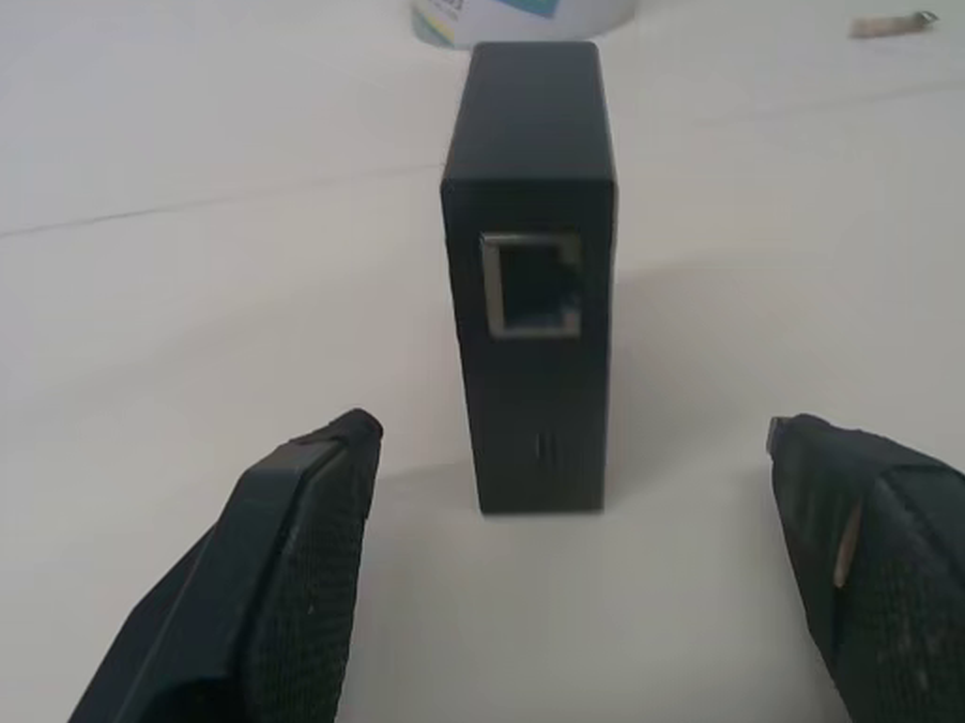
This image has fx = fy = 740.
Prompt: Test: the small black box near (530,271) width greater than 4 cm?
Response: No

